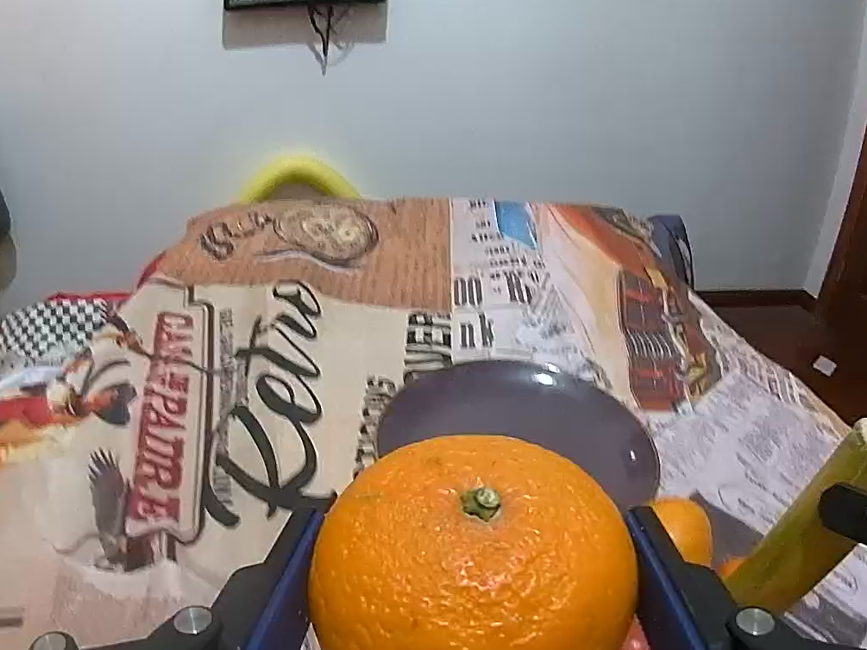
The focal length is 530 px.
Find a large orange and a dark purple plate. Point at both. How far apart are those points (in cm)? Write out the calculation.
Large orange: pixel (473, 586), depth ~ 8.0 cm
Dark purple plate: pixel (549, 408), depth ~ 40.8 cm
Gap across the image ~ 5.8 cm
Depth gap = 40.8 - 8.0 = 32.8 cm
Straight-line distance = sqrt(gap across the image**2 + depth gap**2) = sqrt(5.8**2 + 32.8**2) = 33.3 cm
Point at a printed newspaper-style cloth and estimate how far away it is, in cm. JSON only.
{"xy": [103, 497], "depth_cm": 27.6}
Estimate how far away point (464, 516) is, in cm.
8.9
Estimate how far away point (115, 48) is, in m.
0.901
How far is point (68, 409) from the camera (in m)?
0.303
